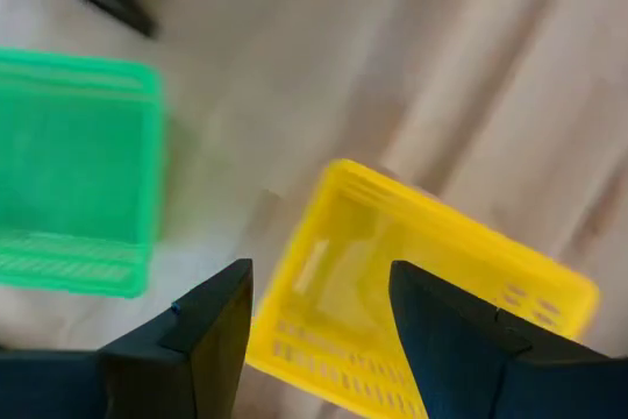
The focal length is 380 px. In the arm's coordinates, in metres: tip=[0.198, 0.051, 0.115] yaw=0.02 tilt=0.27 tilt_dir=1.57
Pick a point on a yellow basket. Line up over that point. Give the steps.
Yellow basket: at (323, 345)
Going straight down, the gripper lands at: (310, 227)
Offset right in the image ≈ 0.009 m
Offset up in the image ≈ -0.073 m
Image right, in the arm's axes = (cos(yaw), sin(yaw)) = (cos(0.02), sin(0.02)) = (1.000, 0.020)
Image up, in the arm's axes = (-sin(yaw), cos(yaw)) = (-0.020, 1.000)
Move = offset right × image right + offset up × image up = 0.009 × (1.000, 0.020) + (-0.073) × (-0.020, 1.000) = (0.010, -0.073) m
Goal = tip + move = (0.198, 0.051) + (0.010, -0.073) = (0.208, -0.022) m
Length of the move = √(0.010² + (-0.073)²) = 0.074 m
Lined up to begin with (within 0.02 m)? 0.074 ≥ 0.02, so no
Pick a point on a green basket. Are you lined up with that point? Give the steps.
Green basket: at (42, 121)
Going straight down, the gripper lands at: (310, 227)
Offset right in the image ≈ -0.165 m
Offset up in the image ≈ 0.066 m
Image right, in the arm's axes = (cos(yaw), sin(yaw)) = (cos(0.02), sin(0.02)) = (1.000, 0.020)
Image up, in the arm's axes = (-sin(yaw), cos(yaw)) = (-0.020, 1.000)
Move = offset right × image right + offset up × image up = -0.165 × (1.000, 0.020) + 0.066 × (-0.020, 1.000) = (-0.166, 0.063) m
Goal = tip + move = (0.198, 0.051) + (-0.166, 0.063) = (0.032, 0.114) m
Length of the move = √((-0.166)² + 0.063²) = 0.178 m
Lined up (within 0.02 m)? 0.178 ≥ 0.02, so no
